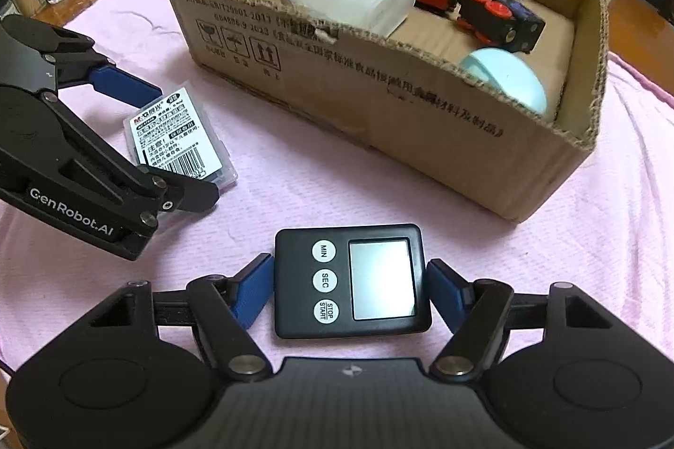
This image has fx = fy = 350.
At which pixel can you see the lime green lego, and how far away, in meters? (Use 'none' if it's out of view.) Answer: none
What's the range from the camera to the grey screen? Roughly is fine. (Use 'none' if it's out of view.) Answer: About 0.14 m.
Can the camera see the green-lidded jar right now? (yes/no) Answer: No.
